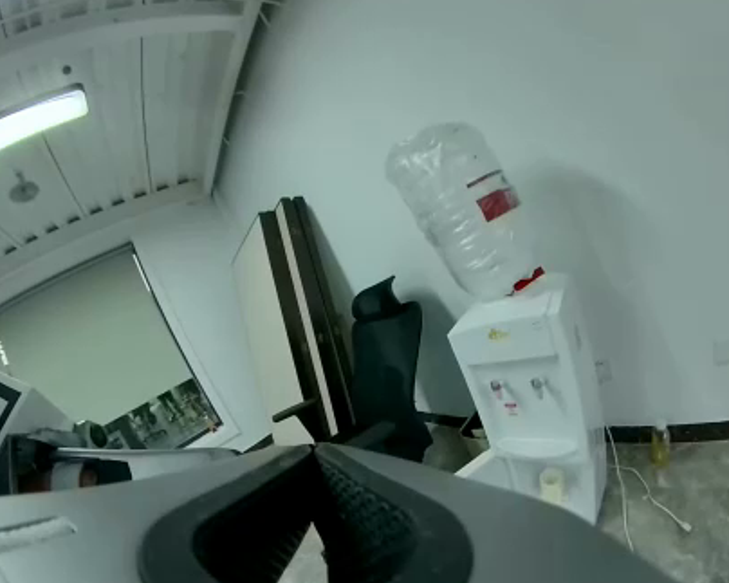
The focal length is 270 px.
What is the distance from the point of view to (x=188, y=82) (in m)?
1.392

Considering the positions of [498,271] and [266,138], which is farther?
[266,138]

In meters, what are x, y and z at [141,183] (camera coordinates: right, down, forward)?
(-1.993, -1.053, 1.933)

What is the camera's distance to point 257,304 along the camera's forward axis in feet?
5.825

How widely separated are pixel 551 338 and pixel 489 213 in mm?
306

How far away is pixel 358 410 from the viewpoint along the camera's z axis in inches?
51.71

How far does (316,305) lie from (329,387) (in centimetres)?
46.2

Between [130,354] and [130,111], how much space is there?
200.5 cm

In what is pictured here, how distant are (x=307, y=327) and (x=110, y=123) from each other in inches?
76.49

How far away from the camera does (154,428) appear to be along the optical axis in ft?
6.035

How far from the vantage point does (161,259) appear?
2.116 m

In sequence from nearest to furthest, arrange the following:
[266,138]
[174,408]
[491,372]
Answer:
1. [491,372]
2. [266,138]
3. [174,408]

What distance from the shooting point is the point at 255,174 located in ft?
6.394

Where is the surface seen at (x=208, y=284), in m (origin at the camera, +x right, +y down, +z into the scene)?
(-1.462, -0.087, 2.312)

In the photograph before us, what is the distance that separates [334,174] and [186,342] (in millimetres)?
1907

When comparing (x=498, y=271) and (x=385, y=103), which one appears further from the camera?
(x=385, y=103)

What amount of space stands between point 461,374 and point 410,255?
2.144 feet

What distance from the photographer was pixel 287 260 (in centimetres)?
156.6

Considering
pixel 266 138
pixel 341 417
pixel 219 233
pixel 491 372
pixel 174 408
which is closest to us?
pixel 491 372

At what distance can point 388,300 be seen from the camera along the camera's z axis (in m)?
1.234

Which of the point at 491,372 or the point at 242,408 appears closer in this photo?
the point at 491,372

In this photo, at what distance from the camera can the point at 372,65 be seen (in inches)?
39.83

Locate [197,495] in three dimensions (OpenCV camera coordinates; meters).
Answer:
(-0.043, 0.054, 0.052)
